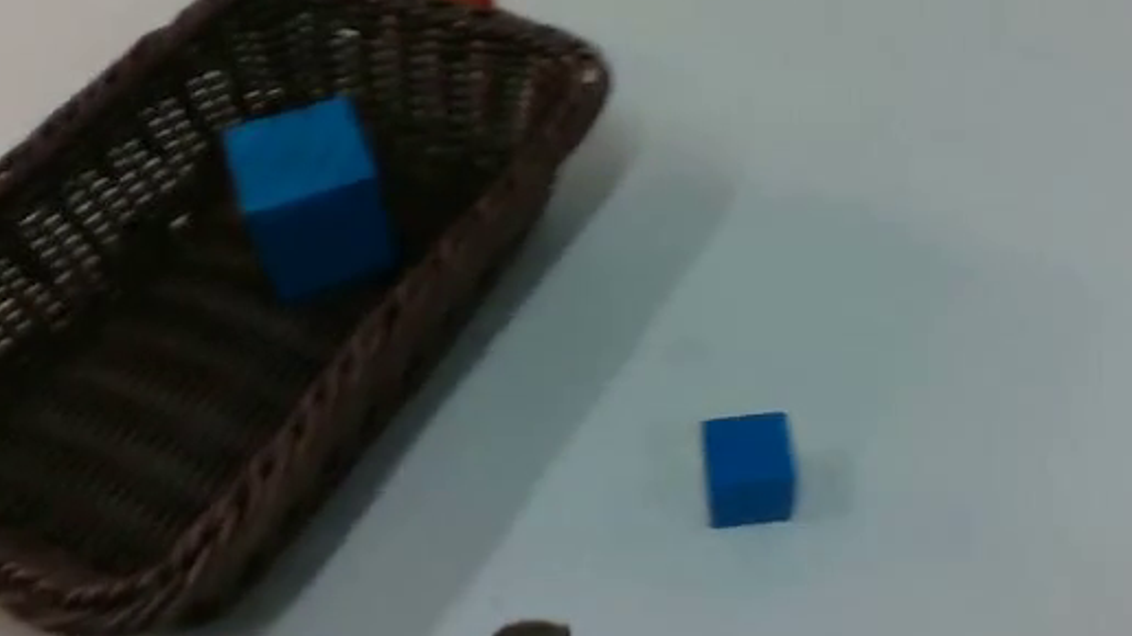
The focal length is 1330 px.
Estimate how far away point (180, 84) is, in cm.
56.2
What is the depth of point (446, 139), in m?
0.58
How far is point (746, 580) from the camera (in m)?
0.44
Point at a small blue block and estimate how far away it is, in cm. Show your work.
Position in the image: (749, 466)
Edges: (744, 414), (756, 523)
Size in pixels = √((756 − 744)² + (523 − 414)²) = 110 px
Physical size ≈ 3.7 cm
Distance = focal length × physical size / size in pixels = 1330 × 3.7 / 110 = 44.7 cm
